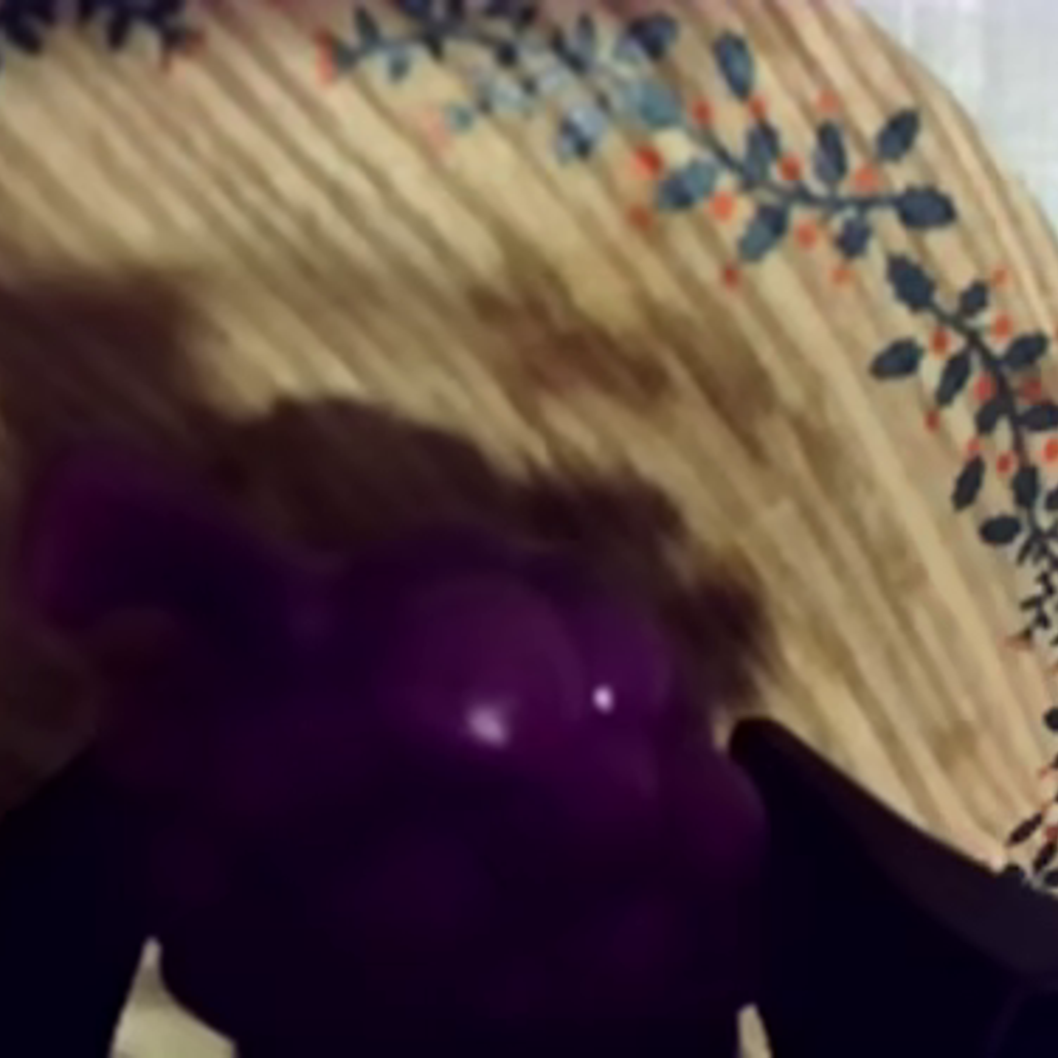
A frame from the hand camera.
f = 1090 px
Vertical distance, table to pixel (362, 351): 0.0 cm.
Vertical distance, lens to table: 12.4 cm.
